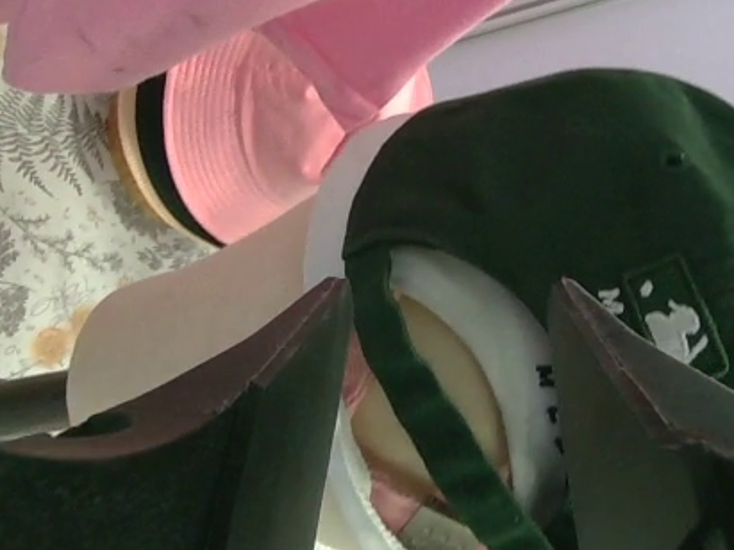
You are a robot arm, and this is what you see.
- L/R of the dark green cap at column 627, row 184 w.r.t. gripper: Right
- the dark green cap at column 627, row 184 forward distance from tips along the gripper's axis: 45 mm
